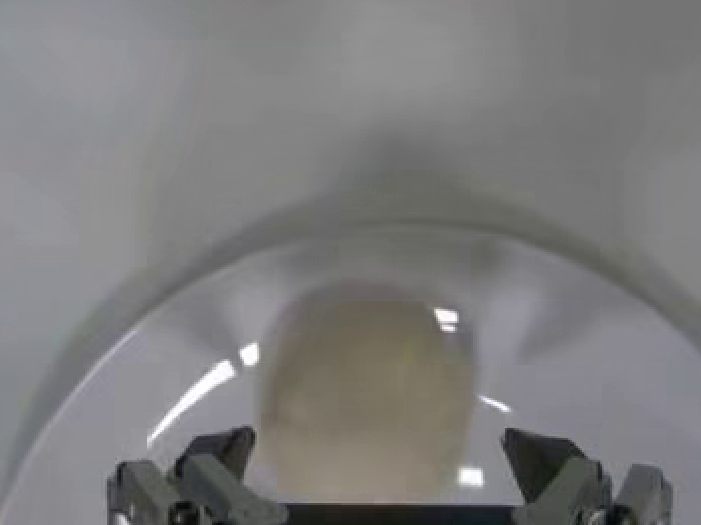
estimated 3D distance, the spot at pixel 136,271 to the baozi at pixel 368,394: 0.109 meters
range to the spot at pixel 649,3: 0.297 meters
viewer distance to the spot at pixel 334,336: 0.264 meters
